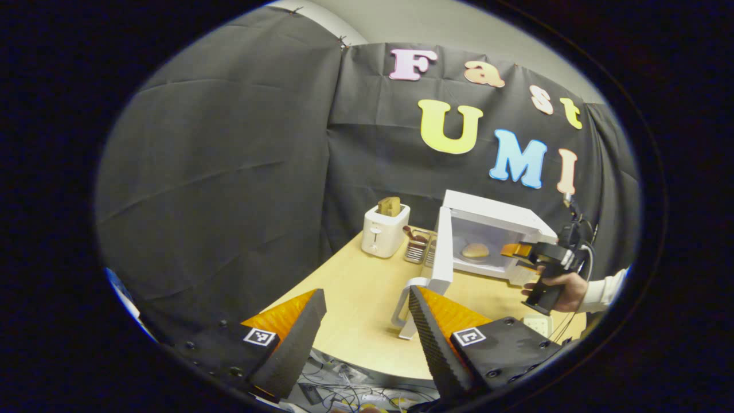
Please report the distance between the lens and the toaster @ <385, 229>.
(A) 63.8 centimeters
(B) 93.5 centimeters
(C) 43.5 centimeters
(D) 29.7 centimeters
(A)
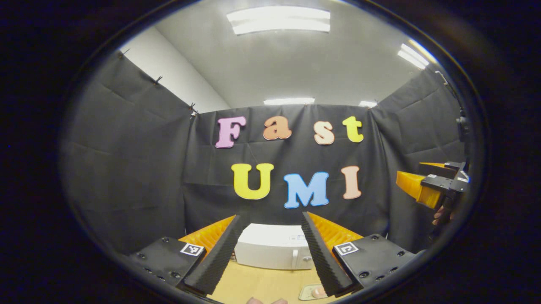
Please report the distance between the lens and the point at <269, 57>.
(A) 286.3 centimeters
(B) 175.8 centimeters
(B)
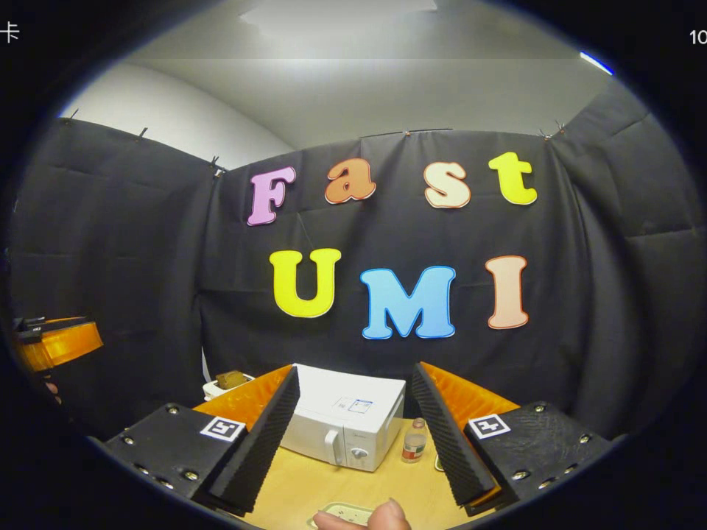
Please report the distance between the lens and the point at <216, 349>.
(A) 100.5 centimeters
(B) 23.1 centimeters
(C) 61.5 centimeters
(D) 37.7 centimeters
(A)
